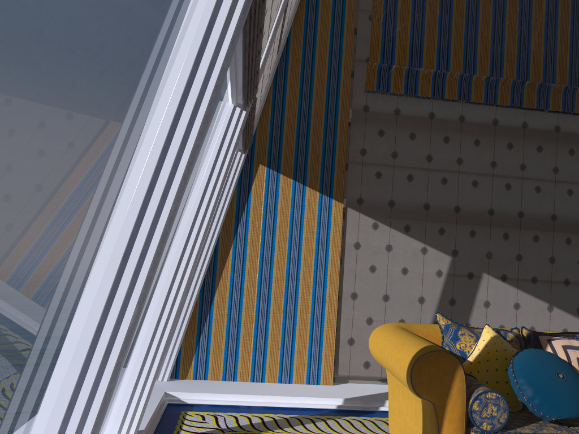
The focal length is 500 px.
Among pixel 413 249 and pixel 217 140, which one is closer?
pixel 217 140

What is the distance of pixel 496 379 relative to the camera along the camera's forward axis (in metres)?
2.99

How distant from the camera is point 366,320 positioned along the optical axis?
15.5 feet

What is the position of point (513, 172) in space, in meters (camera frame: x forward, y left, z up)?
(4.99, -2.12, 0.49)

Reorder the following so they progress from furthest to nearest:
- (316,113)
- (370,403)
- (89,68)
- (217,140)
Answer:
(89,68)
(316,113)
(370,403)
(217,140)

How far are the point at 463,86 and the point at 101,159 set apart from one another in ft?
63.4

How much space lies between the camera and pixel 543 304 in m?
4.94

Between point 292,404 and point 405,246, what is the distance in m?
1.80

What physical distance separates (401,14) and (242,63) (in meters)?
2.90

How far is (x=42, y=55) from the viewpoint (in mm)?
21377

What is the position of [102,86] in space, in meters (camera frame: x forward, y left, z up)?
(21.86, 8.62, 5.94)

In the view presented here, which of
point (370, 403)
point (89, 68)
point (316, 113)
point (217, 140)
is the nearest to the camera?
point (217, 140)

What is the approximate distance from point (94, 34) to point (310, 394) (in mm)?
22284

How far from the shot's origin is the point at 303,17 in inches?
189

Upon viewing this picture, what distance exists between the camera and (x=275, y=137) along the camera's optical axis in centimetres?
470

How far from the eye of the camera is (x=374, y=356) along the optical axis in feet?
11.2

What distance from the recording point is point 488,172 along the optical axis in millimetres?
4957

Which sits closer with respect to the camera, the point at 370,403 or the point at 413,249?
the point at 370,403

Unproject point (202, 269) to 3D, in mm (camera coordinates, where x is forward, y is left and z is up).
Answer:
(4459, 868, -418)

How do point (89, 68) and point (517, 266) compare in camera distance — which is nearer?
point (517, 266)

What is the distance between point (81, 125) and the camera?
2147 centimetres

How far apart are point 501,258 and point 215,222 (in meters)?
2.79

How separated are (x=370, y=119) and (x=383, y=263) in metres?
1.39
